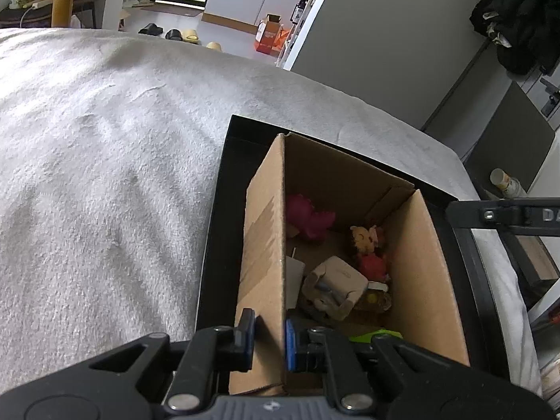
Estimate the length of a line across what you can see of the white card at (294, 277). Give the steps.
Real span: about 4.3 cm
Endpoints: (294, 308), (295, 259)
Span in the image = sqrt((295 - 294)^2 + (308 - 259)^2) = 49 px
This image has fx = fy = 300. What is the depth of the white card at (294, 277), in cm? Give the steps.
Depth = focal length * real span / span in the image = 300 * 4.3 / 49 = 26.3 cm
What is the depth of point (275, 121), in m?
0.466
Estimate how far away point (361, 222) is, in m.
0.316
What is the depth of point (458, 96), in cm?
136.3
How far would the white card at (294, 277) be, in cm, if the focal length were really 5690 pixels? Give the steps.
Depth = focal length * real span / span in the image = 5690 * 4.3 / 49 = 499.3 cm
